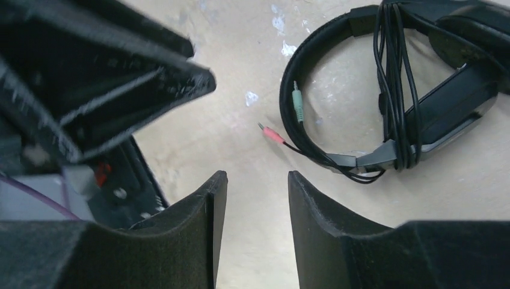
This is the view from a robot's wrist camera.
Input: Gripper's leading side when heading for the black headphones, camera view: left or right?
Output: Right
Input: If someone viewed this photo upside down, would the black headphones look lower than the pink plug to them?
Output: Yes
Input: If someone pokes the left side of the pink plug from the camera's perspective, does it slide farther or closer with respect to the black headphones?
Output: Closer
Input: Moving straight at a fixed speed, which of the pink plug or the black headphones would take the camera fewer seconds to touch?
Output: The black headphones
